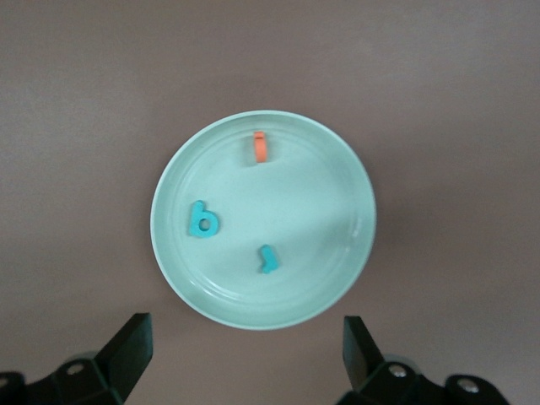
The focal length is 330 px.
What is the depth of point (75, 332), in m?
0.307
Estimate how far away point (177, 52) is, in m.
0.272
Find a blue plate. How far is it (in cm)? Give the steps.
Location: (261, 244)
Edge pixels: (151, 220), (375, 220)
Apparent size = 375 − 151 = 224 px
Physical size ≈ 19.8 cm
Depth = focal length × physical size / apparent size = 330 × 19.8 / 224 = 29.2 cm
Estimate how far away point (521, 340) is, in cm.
38.0
